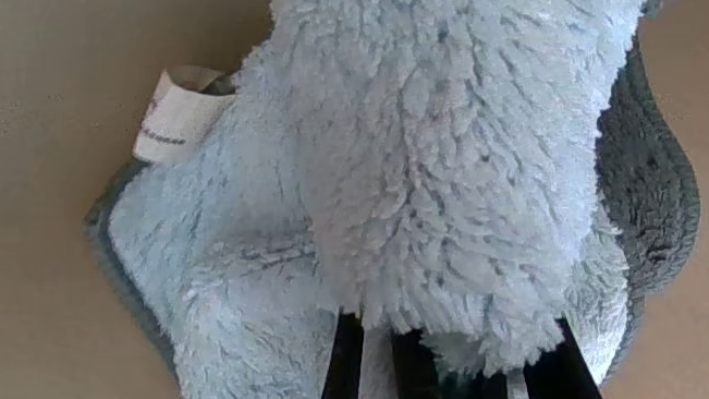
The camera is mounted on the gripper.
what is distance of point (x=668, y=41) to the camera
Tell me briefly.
Maybe 8.2 in.
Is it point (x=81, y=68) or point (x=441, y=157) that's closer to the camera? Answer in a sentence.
It's point (x=441, y=157).
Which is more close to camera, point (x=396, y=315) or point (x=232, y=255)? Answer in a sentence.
It's point (x=396, y=315).
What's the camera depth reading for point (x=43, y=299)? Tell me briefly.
About 6.1 in.
